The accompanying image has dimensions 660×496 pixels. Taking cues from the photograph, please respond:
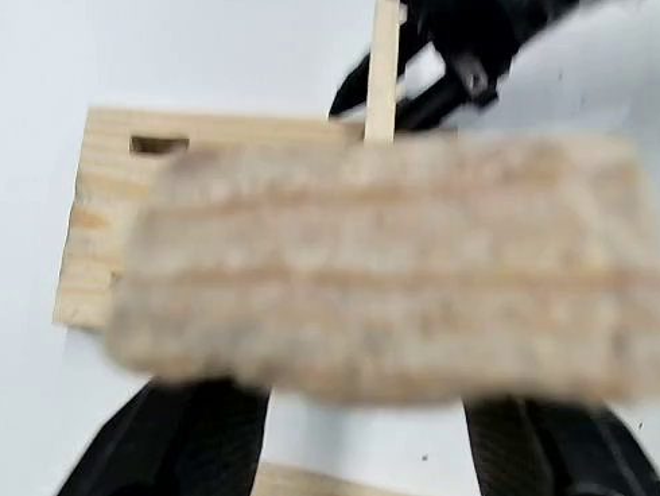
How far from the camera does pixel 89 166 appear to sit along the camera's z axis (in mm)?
272

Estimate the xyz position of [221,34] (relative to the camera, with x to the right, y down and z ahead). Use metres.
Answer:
(-0.076, -0.151, 0.302)

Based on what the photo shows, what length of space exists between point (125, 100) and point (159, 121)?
5.0 cm

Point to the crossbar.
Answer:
(383, 62)

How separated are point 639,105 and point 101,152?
0.36 m

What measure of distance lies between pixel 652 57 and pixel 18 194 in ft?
1.47

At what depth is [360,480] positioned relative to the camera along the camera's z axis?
0.25m

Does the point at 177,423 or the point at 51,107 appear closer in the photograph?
the point at 177,423

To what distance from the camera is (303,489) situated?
0.24 metres

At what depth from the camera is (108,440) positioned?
0.06 meters

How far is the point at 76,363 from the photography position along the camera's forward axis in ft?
0.89

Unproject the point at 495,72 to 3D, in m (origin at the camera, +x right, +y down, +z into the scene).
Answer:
(0.090, -0.095, 0.222)

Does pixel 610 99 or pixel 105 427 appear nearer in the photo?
pixel 105 427

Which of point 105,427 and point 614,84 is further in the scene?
point 614,84

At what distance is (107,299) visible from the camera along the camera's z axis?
25.9 centimetres

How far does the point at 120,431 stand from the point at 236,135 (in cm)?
22.8

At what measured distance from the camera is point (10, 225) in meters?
0.29

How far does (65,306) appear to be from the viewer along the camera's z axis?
0.26m
